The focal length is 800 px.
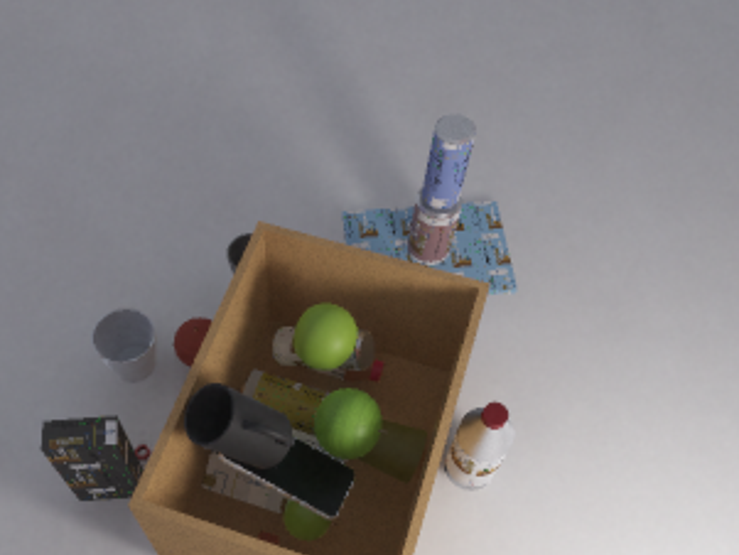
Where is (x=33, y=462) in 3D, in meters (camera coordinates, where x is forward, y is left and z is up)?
(1.048, 0.465, -0.255)

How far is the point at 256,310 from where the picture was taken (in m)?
1.100

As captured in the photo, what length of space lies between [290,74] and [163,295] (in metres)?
0.512

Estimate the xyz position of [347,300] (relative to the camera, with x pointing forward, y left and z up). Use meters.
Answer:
(1.100, 0.032, -0.034)

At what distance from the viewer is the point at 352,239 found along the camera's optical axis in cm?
128.9

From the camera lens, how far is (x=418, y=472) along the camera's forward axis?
1.081m

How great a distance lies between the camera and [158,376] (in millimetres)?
1137

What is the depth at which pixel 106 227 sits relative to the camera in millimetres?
1284

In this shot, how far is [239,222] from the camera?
1306mm

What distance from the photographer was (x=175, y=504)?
0.948 meters

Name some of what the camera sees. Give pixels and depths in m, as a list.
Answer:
- mug (241,430): 0.831 m
- bottle (479,445): 0.971 m
- cup (126,342): 1.149 m
- box (92,457): 0.906 m

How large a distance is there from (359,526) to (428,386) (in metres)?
0.232

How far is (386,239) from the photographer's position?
1.293 metres
